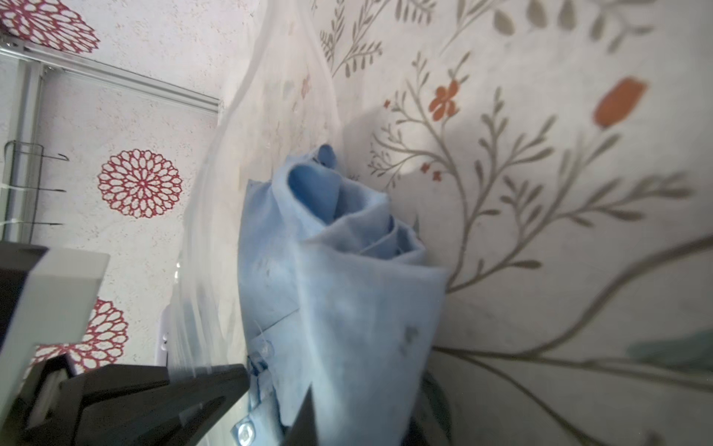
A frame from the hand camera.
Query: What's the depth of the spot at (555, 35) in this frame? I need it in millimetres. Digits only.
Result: 66
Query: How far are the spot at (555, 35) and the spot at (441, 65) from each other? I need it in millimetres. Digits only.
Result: 36
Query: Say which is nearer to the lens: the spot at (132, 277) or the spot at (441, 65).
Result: spot at (441, 65)
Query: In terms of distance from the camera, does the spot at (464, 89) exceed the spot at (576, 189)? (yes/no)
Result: yes
